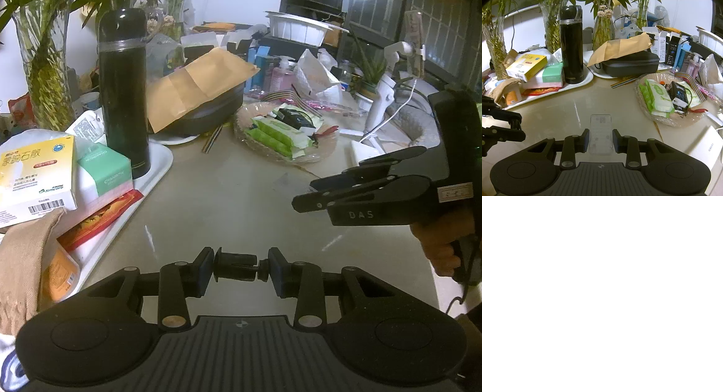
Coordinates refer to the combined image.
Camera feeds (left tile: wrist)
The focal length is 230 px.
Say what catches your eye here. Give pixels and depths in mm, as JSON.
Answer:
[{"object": "small black fitting", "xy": [236, 267], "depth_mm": 134}]

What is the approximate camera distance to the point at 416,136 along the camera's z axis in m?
1.09

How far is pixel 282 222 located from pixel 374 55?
186.2 cm

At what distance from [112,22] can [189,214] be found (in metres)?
0.26

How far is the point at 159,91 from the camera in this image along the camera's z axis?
0.34 metres

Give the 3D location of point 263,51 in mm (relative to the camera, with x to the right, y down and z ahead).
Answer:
(67, -434, 591)

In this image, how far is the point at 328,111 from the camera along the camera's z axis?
601 millimetres

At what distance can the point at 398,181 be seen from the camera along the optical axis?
0.15m

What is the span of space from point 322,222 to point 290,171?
11.6 centimetres

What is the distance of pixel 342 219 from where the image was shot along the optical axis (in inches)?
6.62

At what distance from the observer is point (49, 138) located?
209mm

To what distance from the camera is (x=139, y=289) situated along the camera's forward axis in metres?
0.08

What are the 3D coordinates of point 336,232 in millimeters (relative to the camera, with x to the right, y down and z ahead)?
(132, 50, 295)

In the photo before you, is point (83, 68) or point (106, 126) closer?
point (106, 126)

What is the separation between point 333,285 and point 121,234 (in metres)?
0.24

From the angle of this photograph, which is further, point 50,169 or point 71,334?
point 50,169

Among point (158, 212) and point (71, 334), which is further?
point (158, 212)

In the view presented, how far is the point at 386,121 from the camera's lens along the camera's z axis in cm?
46.9
